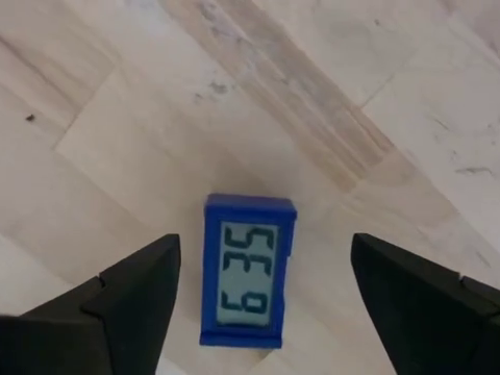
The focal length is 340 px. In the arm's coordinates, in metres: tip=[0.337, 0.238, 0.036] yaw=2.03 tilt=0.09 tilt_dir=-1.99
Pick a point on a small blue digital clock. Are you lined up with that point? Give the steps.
Small blue digital clock: pixel (248, 272)
Where the gripper would land: (263, 223)
Gap right in the picture ≈ -0.006 m
Gap up in the picture ≈ -0.021 m
Picture right, in the arm's axes = (cos(yaw), sin(yaw)) = (cos(2.03), sin(2.03)) = (-0.443, 0.896)
Picture up, in the arm's axes = (-sin(yaw), cos(yaw)) = (-0.896, -0.443)
Move = gap right * picture right + gap up * picture up = -0.006 * (-0.443, 0.896) + (-0.021) * (-0.896, -0.443) = (0.021, 0.004) m
Goal = tip + move = (0.337, 0.238) + (0.021, 0.004) = (0.358, 0.242) m
Distance to move = sqrt(0.021^2 + 0.004^2) = 0.021 m
Lined up (within 0.02 m)? 0.021 >= 0.02, so no
